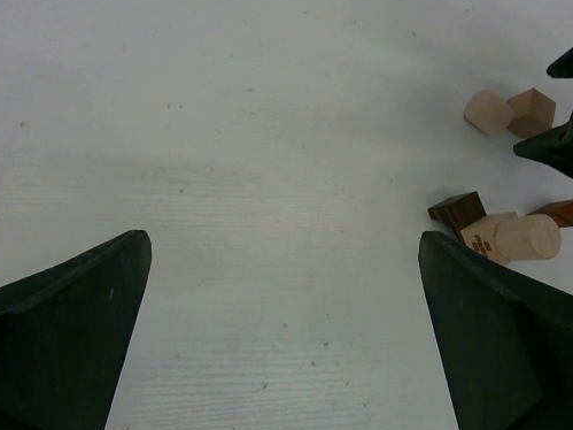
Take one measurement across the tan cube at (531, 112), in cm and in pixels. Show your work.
True size ~ 3.6 cm
Edges: (513, 114), (554, 111)
Size in pixels = sqrt((554 - 513)**2 + (114 - 111)**2) = 41 px
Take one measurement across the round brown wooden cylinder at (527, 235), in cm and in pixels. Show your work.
True size ~ 2.9 cm
Edges: (527, 216), (529, 259)
Size in pixels = sqrt((529 - 527)**2 + (259 - 216)**2) = 43 px
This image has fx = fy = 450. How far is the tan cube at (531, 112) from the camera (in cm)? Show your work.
Depth = focal length * true size / size in pixels = 450 * 3.6 / 41 = 39.5 cm
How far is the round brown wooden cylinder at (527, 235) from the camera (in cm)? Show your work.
Depth = focal length * true size / size in pixels = 450 * 2.9 / 43 = 30.3 cm
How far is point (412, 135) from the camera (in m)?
0.370
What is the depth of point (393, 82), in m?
0.372
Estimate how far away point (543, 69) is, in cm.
44.4
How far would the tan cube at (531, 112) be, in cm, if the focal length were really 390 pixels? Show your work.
Depth = focal length * true size / size in pixels = 390 * 3.6 / 41 = 34.2 cm
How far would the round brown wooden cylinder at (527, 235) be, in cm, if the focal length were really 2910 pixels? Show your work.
Depth = focal length * true size / size in pixels = 2910 * 2.9 / 43 = 196.3 cm
